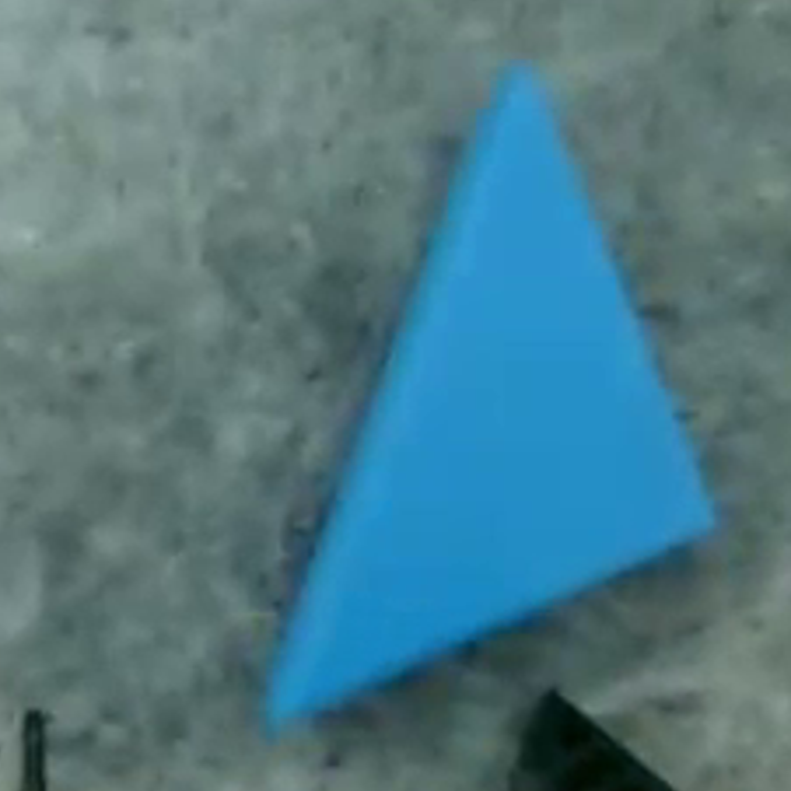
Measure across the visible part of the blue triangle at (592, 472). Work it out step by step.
True span ≈ 2.5 cm
Edges: (378, 390), (712, 518)
Span in the image = √((712 − 378)² + (518 − 390)²) = 358 px
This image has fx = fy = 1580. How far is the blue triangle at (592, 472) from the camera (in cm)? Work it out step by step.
Depth = focal length × true span / span in the image = 1580 × 2.5 / 358 = 11.0 cm
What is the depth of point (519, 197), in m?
0.104
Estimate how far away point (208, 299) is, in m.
0.112
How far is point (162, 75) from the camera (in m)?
0.108
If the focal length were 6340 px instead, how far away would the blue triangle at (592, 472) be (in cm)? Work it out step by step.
Depth = focal length × true span / span in the image = 6340 × 2.5 / 358 = 44.3 cm
